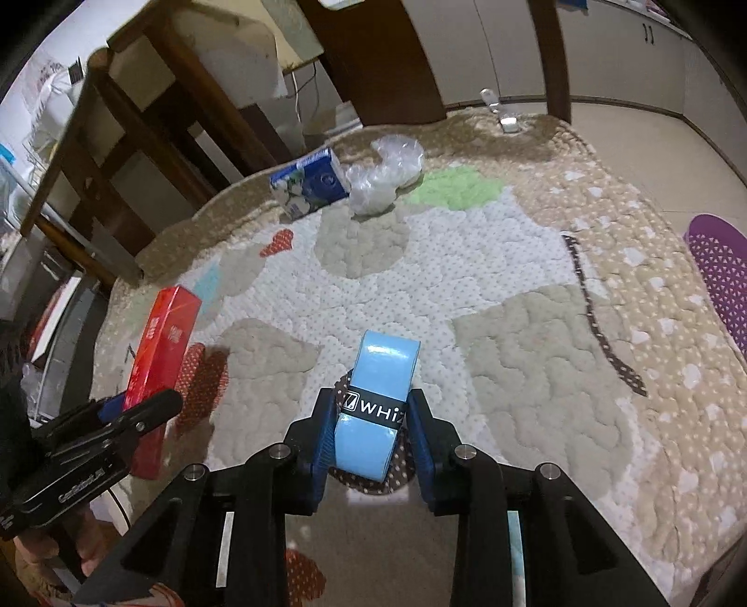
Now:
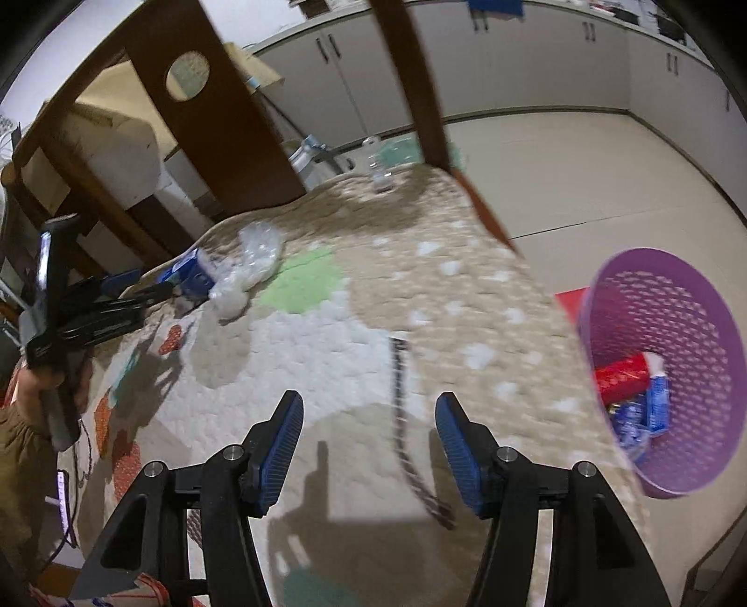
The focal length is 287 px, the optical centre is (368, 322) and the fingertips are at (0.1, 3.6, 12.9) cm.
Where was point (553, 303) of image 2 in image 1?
[672, 229]
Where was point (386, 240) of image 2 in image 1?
[530, 166]
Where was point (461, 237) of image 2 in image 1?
[597, 172]
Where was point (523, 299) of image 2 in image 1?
[652, 222]
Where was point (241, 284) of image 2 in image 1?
[391, 181]
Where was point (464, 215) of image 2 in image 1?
[593, 159]
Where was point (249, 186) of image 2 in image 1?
[392, 100]
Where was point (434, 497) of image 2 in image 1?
[625, 366]
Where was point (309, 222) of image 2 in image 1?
[446, 144]
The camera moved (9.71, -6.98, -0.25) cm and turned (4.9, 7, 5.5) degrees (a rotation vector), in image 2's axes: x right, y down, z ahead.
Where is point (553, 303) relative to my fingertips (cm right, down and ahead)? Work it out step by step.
In image 1: (672, 229)
Lens distortion: too large to triangulate
Depth ≈ 15.1 cm
Right of the camera ≈ 11.5 cm
Down from the camera ≈ -1.1 cm
From the fingertips = (right, down, depth) - fingertips = (11.5, -1.1, 15.1) - (0.1, 3.6, 12.9) = (11.4, -4.7, 2.2) cm
Between the fingers? no
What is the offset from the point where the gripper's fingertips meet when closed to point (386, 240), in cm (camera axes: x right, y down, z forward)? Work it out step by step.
In image 1: (530, 166)
Lens distortion: too large to triangulate
Depth ≈ 24.1 cm
Right of the camera = (x - centre x) · depth / focal length = (386 - 368) · 24.1 / 287 = 1.5 cm
Down from the camera = (y - centre y) · depth / focal length = (240 - 322) · 24.1 / 287 = -6.9 cm
From the fingertips = (right, down, depth) - fingertips = (1.5, -6.9, 24.1) - (0.1, 3.6, 12.9) = (1.4, -10.5, 11.2) cm
Between the fingers? no
